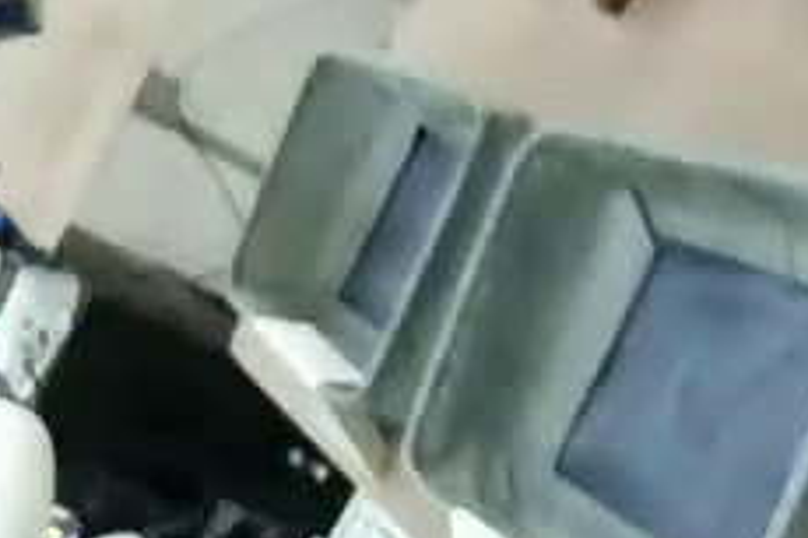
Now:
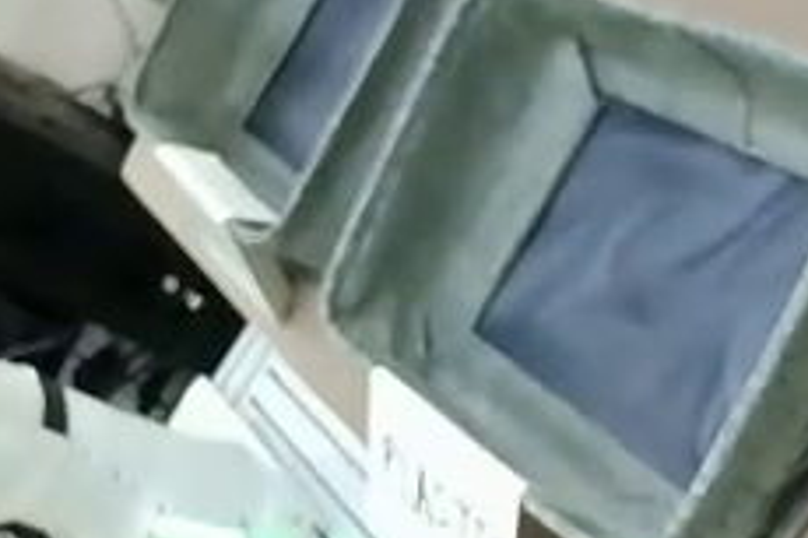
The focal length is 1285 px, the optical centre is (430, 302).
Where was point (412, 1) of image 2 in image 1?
[474, 166]
